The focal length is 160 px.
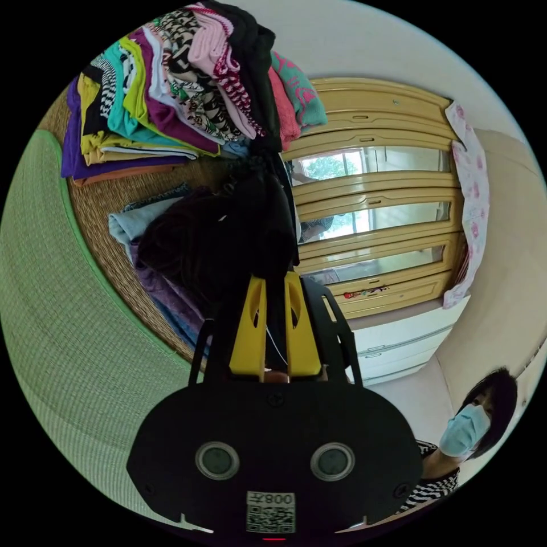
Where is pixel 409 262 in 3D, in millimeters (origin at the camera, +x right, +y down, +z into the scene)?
(1150, -146, 1093)

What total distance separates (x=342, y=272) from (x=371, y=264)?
0.829ft

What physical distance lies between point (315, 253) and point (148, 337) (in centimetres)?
106.5

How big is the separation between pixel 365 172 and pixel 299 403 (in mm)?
1193

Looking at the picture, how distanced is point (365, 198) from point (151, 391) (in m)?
1.352

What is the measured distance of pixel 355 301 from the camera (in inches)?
51.70

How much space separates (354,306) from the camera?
1.339 m

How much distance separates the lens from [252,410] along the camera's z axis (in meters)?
0.043

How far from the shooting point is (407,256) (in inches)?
42.26

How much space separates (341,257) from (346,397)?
3.888 ft

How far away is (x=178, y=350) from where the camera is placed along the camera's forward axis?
40.4cm

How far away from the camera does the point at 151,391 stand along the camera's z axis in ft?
0.913

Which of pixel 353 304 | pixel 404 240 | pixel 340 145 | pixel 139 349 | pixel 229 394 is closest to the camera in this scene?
pixel 229 394

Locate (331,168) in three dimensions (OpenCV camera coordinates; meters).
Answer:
(0.345, -0.685, 0.826)

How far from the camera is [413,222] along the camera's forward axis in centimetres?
91.3

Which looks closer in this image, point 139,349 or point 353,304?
point 139,349

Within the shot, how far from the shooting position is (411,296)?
121.6cm

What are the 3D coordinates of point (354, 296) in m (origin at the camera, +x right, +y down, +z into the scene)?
(0.673, 0.147, 1.290)

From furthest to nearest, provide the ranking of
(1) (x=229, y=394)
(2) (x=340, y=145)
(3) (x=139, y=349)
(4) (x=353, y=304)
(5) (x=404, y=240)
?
(4) (x=353, y=304)
(5) (x=404, y=240)
(2) (x=340, y=145)
(3) (x=139, y=349)
(1) (x=229, y=394)

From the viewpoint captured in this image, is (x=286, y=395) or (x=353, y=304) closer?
(x=286, y=395)

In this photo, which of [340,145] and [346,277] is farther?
[346,277]

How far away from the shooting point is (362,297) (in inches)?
50.68

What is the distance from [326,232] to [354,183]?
1.248 feet
